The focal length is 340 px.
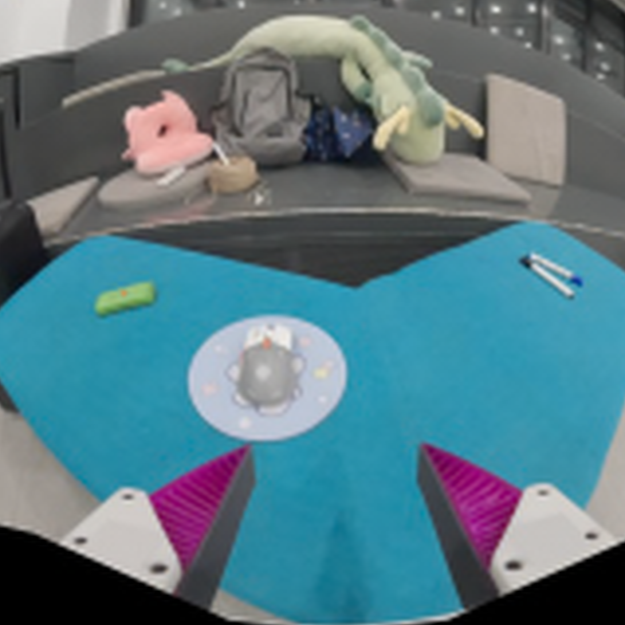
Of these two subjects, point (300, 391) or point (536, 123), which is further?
point (536, 123)

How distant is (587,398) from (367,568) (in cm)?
38.5

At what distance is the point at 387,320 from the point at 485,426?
21.3 cm

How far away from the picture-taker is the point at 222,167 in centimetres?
92.6

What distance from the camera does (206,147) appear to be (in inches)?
41.24

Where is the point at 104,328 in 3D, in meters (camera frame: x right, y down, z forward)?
(-0.341, 0.023, 0.486)

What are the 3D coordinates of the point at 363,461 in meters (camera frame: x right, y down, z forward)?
(0.051, 0.153, 0.328)

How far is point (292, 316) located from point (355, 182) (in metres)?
0.65

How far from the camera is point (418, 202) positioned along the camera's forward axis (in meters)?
0.89

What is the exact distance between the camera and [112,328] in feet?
1.59

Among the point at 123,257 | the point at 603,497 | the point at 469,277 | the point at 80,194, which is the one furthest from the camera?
the point at 80,194

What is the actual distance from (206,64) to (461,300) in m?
1.62

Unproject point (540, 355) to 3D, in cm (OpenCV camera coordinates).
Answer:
(34.2, 6.4, 43.4)

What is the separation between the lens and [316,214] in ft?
2.72

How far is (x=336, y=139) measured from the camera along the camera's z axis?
42.38 inches

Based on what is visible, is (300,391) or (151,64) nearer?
(300,391)

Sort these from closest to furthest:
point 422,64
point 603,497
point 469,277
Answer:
point 603,497
point 469,277
point 422,64

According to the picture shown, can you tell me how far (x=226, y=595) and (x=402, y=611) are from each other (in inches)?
6.35

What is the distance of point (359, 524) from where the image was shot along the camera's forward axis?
0.902 ft

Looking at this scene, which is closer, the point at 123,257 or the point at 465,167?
the point at 123,257

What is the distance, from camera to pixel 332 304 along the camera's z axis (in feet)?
1.74

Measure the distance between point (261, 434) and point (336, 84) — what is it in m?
1.22

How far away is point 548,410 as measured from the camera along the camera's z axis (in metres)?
0.36
